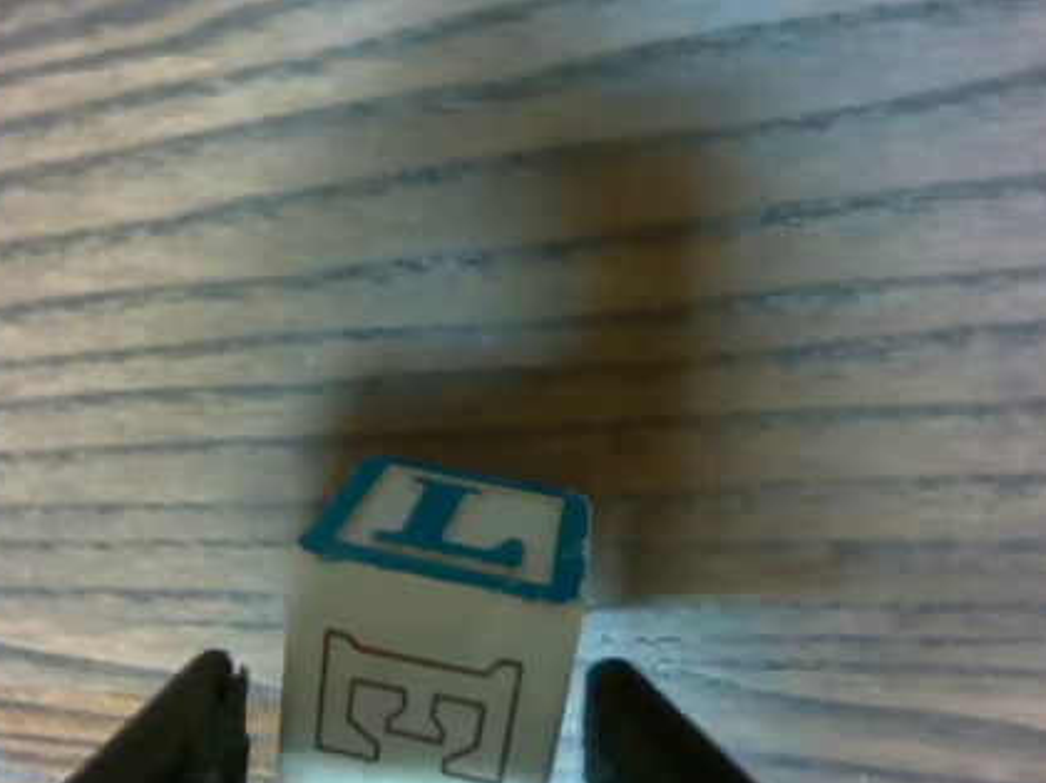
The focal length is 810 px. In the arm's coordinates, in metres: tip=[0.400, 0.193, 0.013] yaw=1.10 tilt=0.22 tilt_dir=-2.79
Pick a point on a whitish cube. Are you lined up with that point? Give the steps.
Whitish cube: at (443, 630)
Spot straight below the gripper: (432, 697)
Gap right in the picture: about 0.003 m
Gap up in the picture: about 0.016 m
Picture right, in the arm's axes = (cos(yaw), sin(yaw)) = (cos(1.10), sin(1.10)) = (0.454, 0.891)
Picture up, in the arm's axes = (-sin(yaw), cos(yaw)) = (-0.891, 0.454)
Move = gap right * picture right + gap up * picture up = 0.003 * (0.454, 0.891) + 0.016 * (-0.891, 0.454) = (-0.013, 0.010) m
Goal = tip + move = (0.400, 0.193) + (-0.013, 0.010) = (0.387, 0.203) m
Length of the move = sqrt((-0.013)^2 + 0.010^2) = 0.016 m
Lined up (within 0.02 m)? 0.016 < 0.02, so yes
